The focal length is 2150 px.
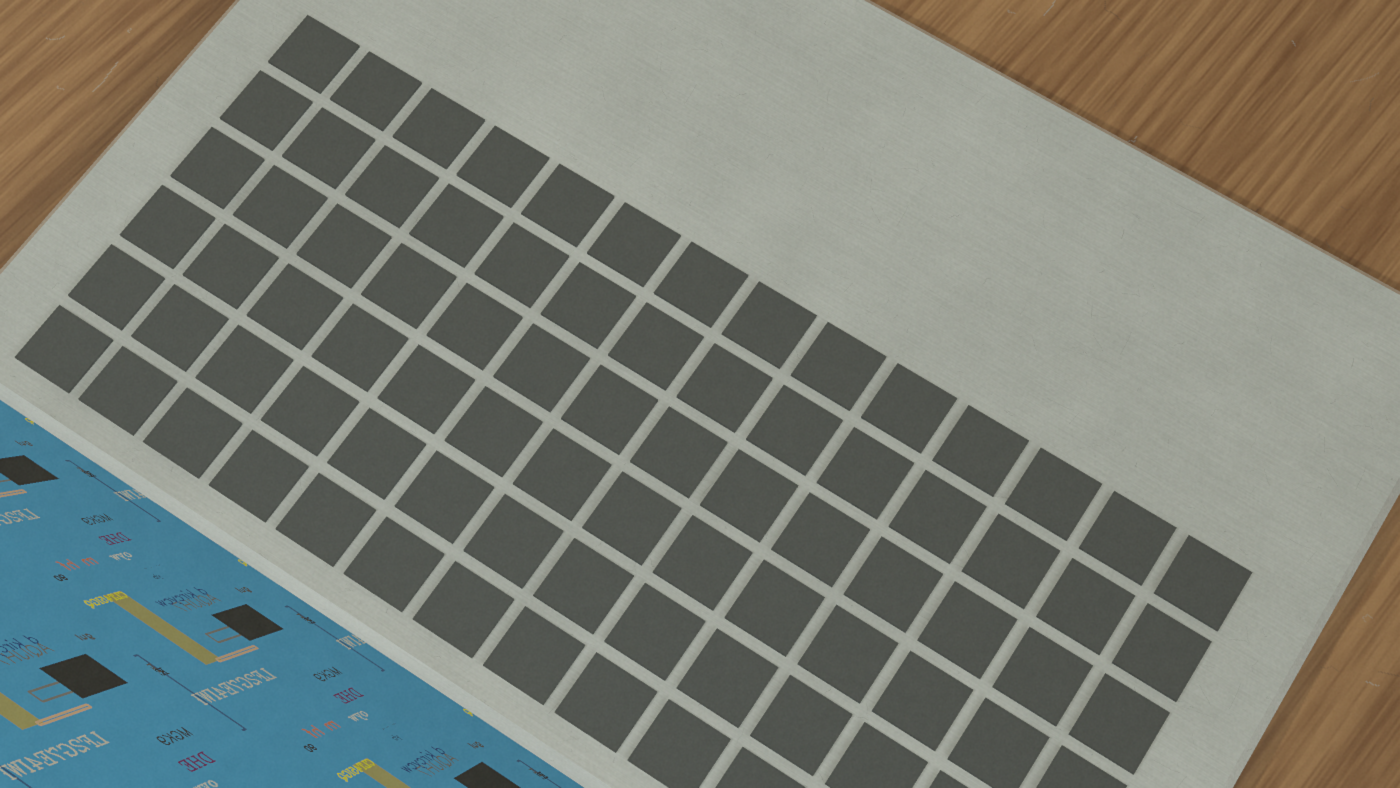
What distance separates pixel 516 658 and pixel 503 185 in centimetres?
11.7

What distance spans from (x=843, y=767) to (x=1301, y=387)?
0.457ft

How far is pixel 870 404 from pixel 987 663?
0.215 ft

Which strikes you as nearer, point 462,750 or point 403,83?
point 462,750

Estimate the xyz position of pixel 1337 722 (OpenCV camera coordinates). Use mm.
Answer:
(141, 73, 476)

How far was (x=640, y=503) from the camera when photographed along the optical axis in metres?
0.48

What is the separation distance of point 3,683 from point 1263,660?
10.35 inches

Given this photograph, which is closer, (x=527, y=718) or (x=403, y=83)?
(x=527, y=718)

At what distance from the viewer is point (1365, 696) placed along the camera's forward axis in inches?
18.81

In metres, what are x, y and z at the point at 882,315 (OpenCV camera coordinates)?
(0.043, -0.018, 0.501)

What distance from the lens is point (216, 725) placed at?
39.0 cm

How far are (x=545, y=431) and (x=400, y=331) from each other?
4.3 cm

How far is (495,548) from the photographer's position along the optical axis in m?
0.48

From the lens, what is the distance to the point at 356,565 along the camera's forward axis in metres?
0.48

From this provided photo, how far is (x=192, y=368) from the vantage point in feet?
1.63

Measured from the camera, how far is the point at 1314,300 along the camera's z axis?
0.50 m

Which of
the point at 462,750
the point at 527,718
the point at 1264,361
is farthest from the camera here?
the point at 1264,361

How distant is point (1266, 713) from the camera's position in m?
0.47

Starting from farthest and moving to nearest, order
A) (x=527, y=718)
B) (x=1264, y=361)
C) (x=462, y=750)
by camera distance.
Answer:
(x=1264, y=361), (x=527, y=718), (x=462, y=750)

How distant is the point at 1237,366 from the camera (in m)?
0.50

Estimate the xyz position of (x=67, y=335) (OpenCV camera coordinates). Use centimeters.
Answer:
(-14.7, -1.4, 49.8)

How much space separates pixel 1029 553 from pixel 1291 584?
0.06m
